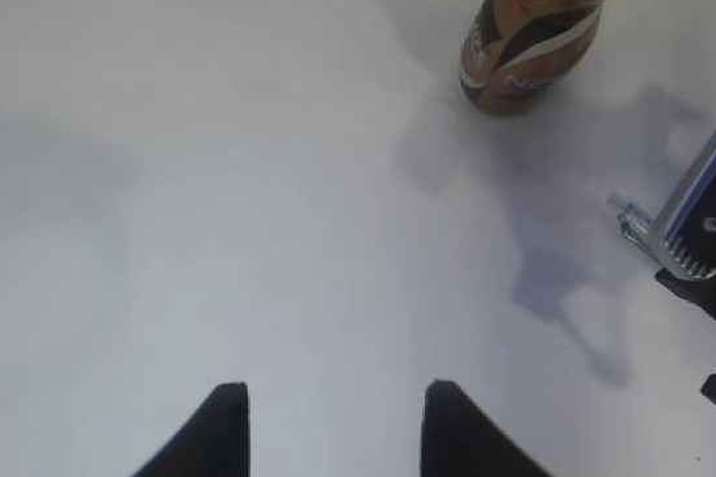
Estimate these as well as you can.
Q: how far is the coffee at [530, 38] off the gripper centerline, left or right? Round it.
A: Right 9 cm.
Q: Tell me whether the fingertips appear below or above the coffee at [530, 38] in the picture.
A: Below.
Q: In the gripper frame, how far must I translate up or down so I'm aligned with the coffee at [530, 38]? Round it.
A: Up 6 cm.
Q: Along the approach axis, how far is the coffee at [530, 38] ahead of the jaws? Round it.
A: 21 cm.
